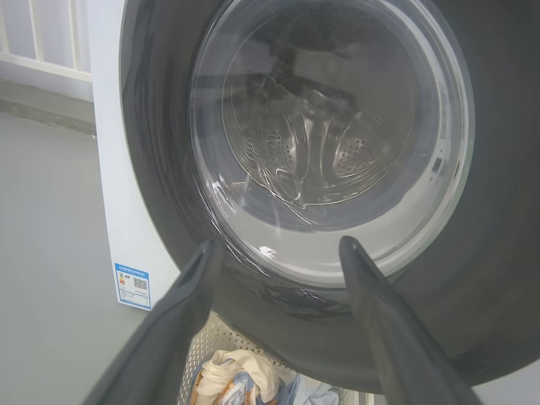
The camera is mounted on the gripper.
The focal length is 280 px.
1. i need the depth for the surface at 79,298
58.6 cm.
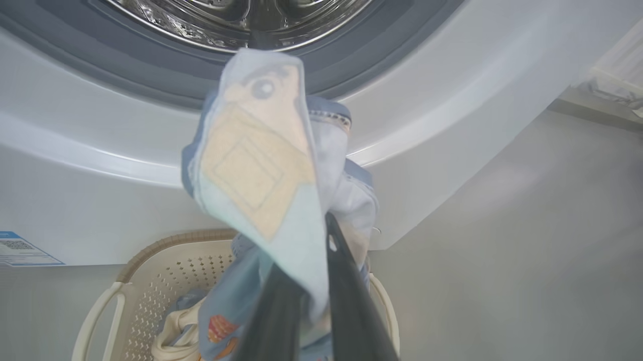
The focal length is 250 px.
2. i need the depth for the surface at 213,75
18.6 cm.
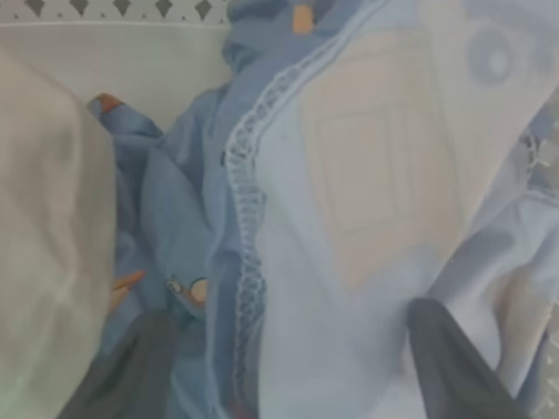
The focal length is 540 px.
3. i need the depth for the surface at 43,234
11.5 cm.
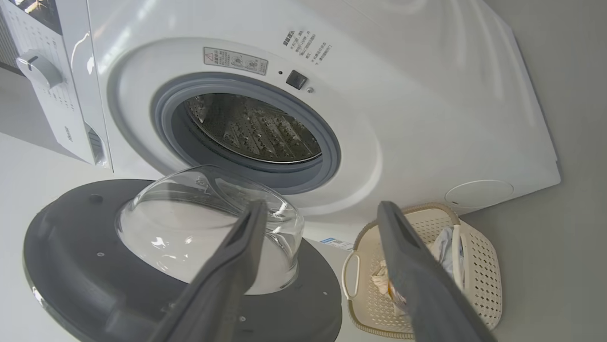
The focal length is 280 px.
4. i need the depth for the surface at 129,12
31.2 cm.
